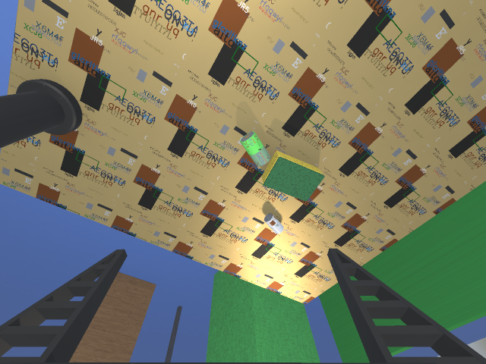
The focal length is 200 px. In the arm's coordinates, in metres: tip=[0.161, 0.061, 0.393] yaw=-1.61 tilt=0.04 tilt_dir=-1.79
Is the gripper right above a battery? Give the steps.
Battery: pixel (255, 149)
Where the gripper would land: (232, 115)
Offset right in the picture ≈ 0.041 m
Offset up in the picture ≈ -0.054 m
Picture right, in the arm's axes = (cos(yaw), sin(yaw)) = (cos(-1.61), sin(-1.61)) = (-0.039, -0.999)
Picture up, in the arm's axes = (-sin(yaw), cos(yaw)) = (0.999, -0.039)
Move = offset right · picture right + offset up · picture up = 0.041 · (-0.039, -0.999) + (-0.054) · (0.999, -0.039) = (-0.056, -0.039) m
Goal = tip + move = (0.161, 0.061) + (-0.056, -0.039) = (0.105, 0.022) m
Length of the move = √((-0.056)² + (-0.039)²) = 0.068 m
Lined up (within 0.02 m)? 0.068 ≥ 0.02, so no
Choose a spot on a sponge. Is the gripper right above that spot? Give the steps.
Sponge: pixel (291, 176)
Where the gripper would land: (232, 115)
Offset right in the picture ≈ 0.115 m
Offset up in the picture ≈ -0.113 m
Picture right, in the arm's axes = (cos(yaw), sin(yaw)) = (cos(-1.61), sin(-1.61)) = (-0.039, -0.999)
Picture up, in the arm's axes = (-sin(yaw), cos(yaw)) = (0.999, -0.039)
Move = offset right · picture right + offset up · picture up = 0.115 · (-0.039, -0.999) + (-0.113) · (0.999, -0.039) = (-0.117, -0.110) m
Goal = tip + move = (0.161, 0.061) + (-0.117, -0.110) = (0.044, -0.049) m
Length of the move = √((-0.117)² + (-0.110)²) = 0.161 m
Lined up (within 0.02 m)? 0.161 ≥ 0.02, so no
